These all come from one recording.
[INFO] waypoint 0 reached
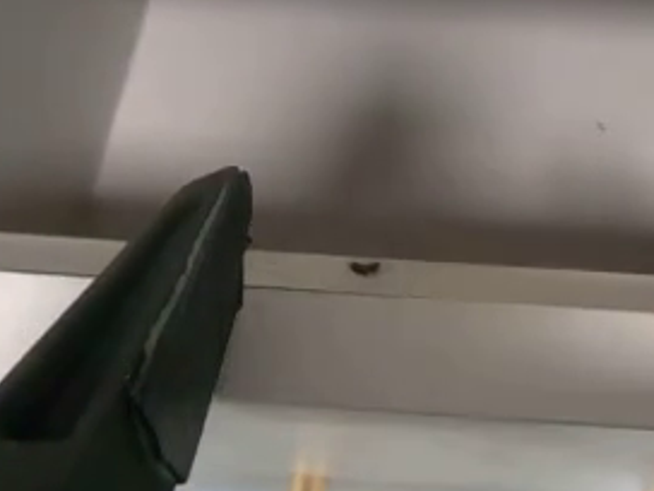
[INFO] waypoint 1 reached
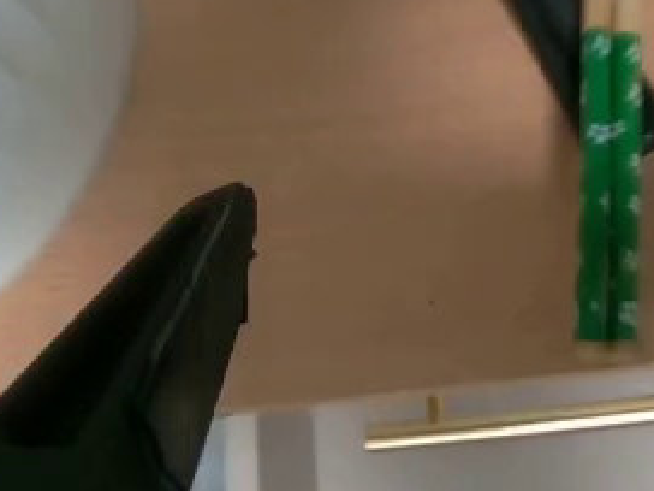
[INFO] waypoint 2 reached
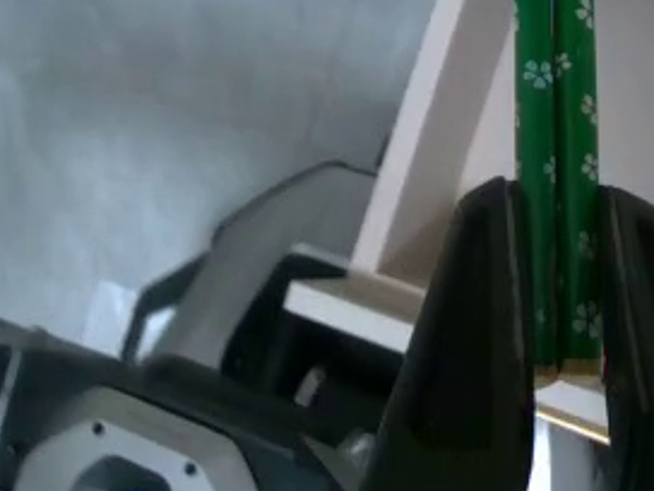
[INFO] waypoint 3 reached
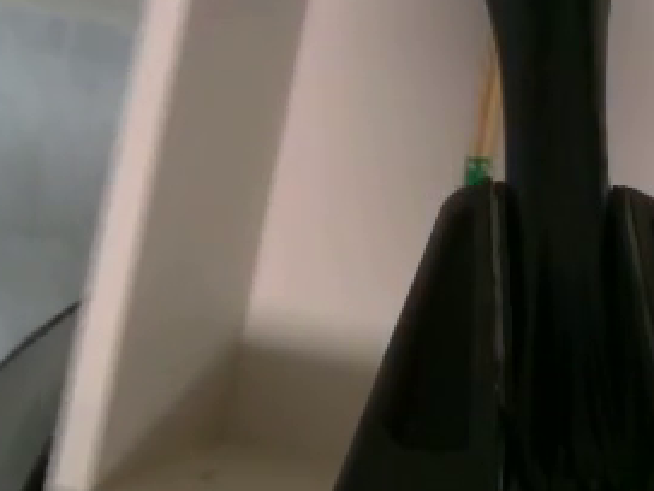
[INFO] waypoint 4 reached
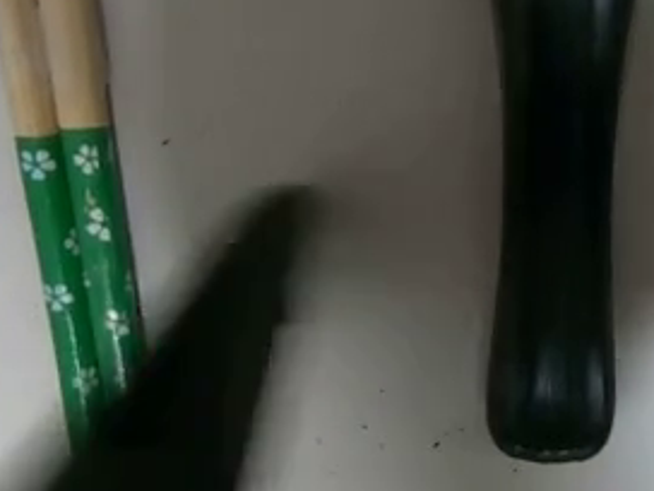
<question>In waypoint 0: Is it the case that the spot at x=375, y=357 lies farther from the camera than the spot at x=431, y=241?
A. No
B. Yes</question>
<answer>A. No</answer>
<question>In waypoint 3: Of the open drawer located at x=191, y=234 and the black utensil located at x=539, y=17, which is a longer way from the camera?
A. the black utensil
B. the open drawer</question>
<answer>B. the open drawer</answer>
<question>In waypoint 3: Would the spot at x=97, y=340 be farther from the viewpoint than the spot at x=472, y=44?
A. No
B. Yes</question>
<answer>A. No</answer>
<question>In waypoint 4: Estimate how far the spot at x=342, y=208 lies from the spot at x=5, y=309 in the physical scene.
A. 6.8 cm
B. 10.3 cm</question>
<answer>A. 6.8 cm</answer>
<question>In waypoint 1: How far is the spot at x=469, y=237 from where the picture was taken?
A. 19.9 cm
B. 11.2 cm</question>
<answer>A. 19.9 cm</answer>
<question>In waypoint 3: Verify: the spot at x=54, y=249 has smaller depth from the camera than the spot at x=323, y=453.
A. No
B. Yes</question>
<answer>A. No</answer>
